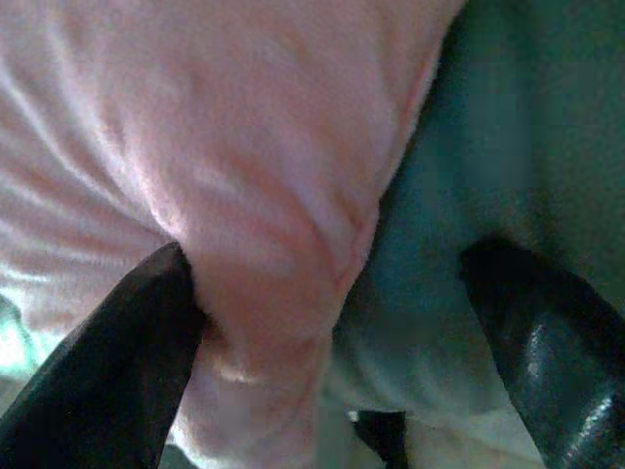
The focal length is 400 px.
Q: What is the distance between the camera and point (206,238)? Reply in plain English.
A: Close to 0.07 meters.
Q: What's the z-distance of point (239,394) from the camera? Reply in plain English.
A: It's about 0.09 meters away.
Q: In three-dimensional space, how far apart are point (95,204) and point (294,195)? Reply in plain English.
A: They're about 0.05 meters apart.
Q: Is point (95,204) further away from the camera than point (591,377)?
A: yes
